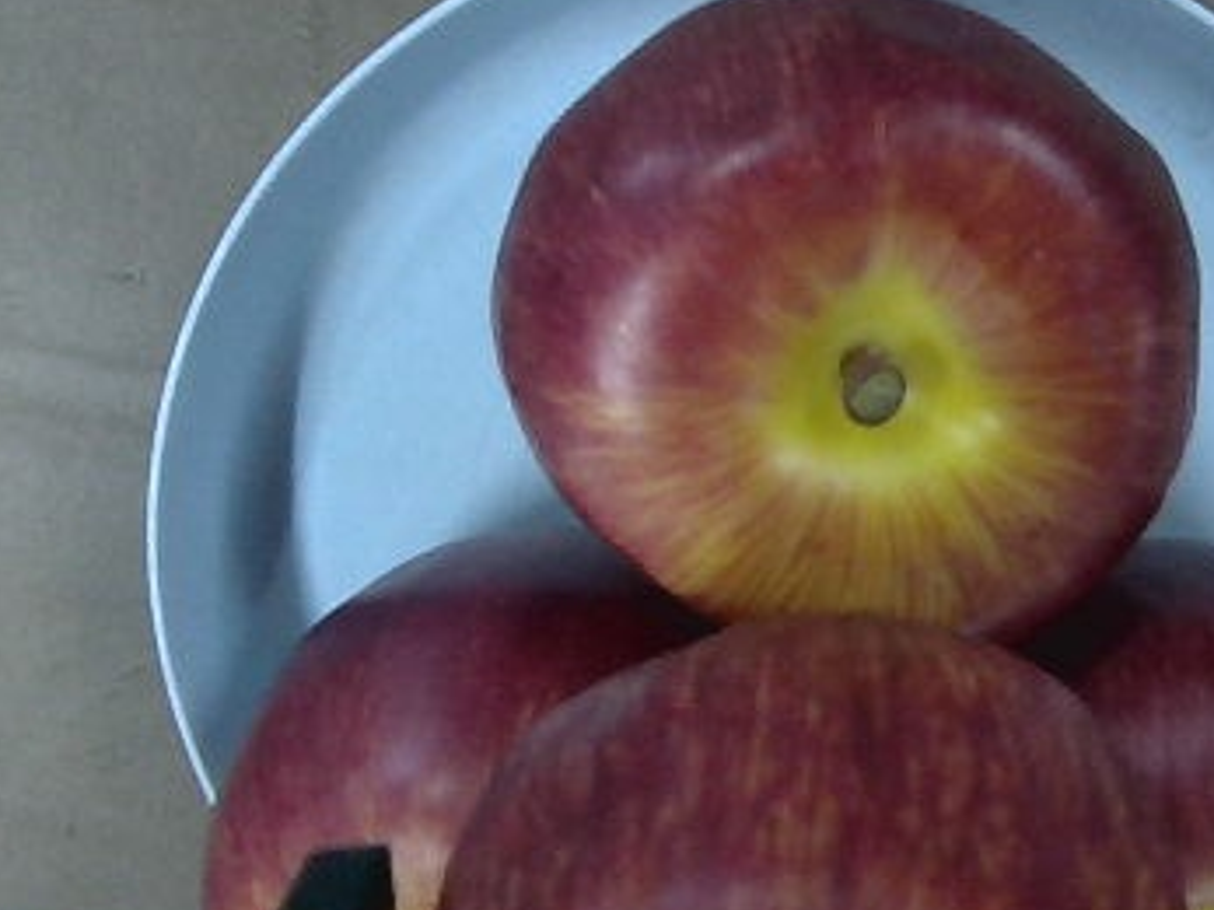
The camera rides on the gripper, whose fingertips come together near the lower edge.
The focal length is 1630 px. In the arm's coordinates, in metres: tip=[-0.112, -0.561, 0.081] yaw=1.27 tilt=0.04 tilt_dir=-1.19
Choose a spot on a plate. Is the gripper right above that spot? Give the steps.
Plate: at (341, 432)
Spot straight below the gripper: (866, 609)
Error right in the image ≈ -0.075 m
Error up in the image ≈ 0.029 m
Image right, in the arm's axes = (cos(yaw), sin(yaw)) = (cos(1.27), sin(1.27)) = (0.296, 0.955)
Image up, in the arm's axes = (-sin(yaw), cos(yaw)) = (-0.955, 0.296)
Move = error right × image right + error up × image up = -0.075 × (0.296, 0.955) + 0.029 × (-0.955, 0.296) = (-0.050, -0.063) m
Target = tip + move = (-0.112, -0.561) + (-0.050, -0.063) = (-0.162, -0.624) m
Distance to move = √((-0.050)² + (-0.063)²) = 0.080 m
Lined up (within 0.02 m)? 0.080 ≥ 0.02, so no
